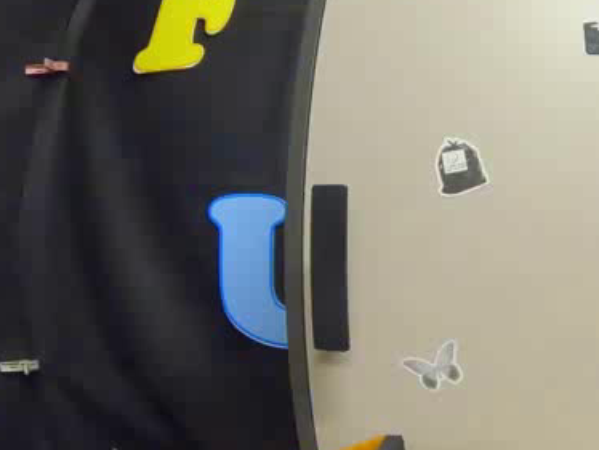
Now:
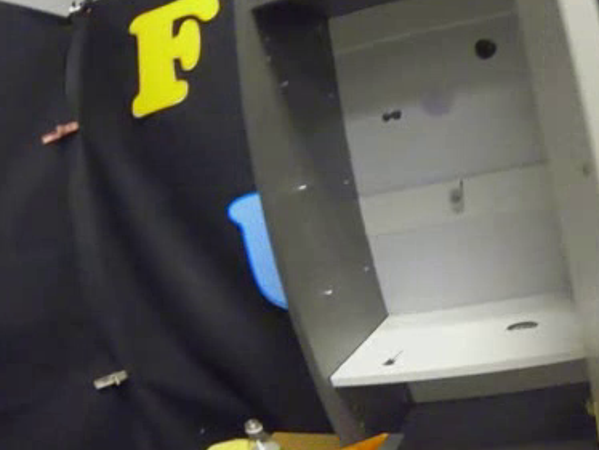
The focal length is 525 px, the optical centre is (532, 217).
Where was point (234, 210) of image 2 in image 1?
[217, 207]
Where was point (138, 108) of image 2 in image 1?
[141, 63]
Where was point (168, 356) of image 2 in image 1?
[94, 356]
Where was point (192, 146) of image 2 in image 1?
[189, 120]
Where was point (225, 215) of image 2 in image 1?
[203, 210]
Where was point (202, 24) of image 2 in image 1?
out of view
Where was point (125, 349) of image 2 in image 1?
[45, 335]
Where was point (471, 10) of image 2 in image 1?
hidden
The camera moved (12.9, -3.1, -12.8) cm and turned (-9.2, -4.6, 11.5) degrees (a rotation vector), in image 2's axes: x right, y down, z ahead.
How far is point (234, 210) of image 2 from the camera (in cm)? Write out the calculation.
Match in image 1: (217, 207)
Lens distortion: too large to triangulate
Depth ≈ 95.1 cm
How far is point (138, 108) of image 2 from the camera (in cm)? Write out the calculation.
Match in image 1: (141, 63)
Lens distortion: too large to triangulate
Depth ≈ 92.1 cm
